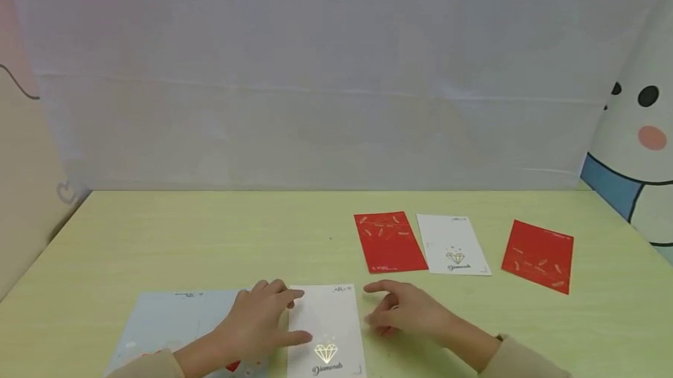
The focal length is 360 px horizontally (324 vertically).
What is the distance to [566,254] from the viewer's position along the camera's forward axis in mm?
594

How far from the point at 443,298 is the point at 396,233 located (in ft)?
0.467

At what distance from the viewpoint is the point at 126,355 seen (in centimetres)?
43.6

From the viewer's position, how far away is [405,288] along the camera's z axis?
17.96 inches

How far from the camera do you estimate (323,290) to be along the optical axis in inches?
20.60

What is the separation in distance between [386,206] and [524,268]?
0.241 m

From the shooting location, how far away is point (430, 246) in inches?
23.52

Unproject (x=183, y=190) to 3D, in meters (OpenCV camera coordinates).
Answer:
(-0.287, 0.003, 0.660)

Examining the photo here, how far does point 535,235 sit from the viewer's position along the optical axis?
2.054ft

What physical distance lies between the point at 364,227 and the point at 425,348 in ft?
0.772

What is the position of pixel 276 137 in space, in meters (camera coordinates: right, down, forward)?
(-0.105, -0.099, 0.616)

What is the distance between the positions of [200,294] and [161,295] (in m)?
0.053

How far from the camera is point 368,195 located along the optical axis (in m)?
0.691

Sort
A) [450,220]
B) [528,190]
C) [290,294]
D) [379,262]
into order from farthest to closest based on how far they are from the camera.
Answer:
[528,190]
[450,220]
[379,262]
[290,294]

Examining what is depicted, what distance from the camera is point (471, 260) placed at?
576 millimetres

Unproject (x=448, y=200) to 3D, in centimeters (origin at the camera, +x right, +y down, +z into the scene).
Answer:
(21.4, 2.3, 69.2)

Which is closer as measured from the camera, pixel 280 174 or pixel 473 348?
pixel 473 348

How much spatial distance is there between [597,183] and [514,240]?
24.9cm

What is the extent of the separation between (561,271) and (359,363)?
35.0 cm

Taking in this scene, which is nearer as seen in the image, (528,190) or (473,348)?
(473,348)

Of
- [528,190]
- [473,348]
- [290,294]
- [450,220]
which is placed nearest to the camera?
[473,348]

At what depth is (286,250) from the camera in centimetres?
58.1
